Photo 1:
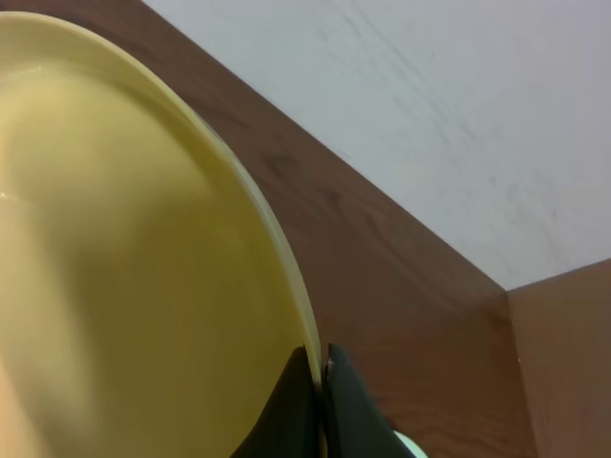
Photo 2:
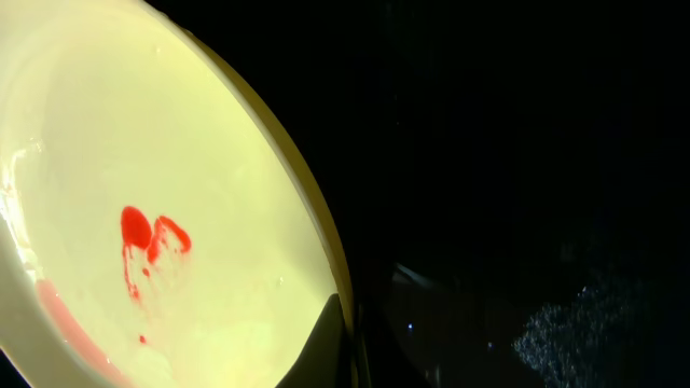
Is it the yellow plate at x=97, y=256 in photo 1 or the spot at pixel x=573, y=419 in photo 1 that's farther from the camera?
The spot at pixel x=573, y=419 in photo 1
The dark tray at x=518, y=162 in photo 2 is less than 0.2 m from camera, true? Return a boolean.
True
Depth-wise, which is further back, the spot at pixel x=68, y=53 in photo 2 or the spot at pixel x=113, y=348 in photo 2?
The spot at pixel x=113, y=348 in photo 2
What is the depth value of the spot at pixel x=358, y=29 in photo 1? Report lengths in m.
0.443 m
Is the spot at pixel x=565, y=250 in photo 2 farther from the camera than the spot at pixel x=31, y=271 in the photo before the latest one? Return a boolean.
False
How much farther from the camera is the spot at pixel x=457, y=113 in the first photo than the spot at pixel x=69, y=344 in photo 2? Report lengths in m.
0.354 m
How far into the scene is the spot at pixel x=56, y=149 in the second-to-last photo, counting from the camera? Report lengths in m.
0.119 m
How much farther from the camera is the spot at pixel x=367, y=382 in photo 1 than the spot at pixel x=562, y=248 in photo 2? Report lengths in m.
0.332 m
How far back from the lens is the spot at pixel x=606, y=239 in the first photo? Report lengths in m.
0.636 m
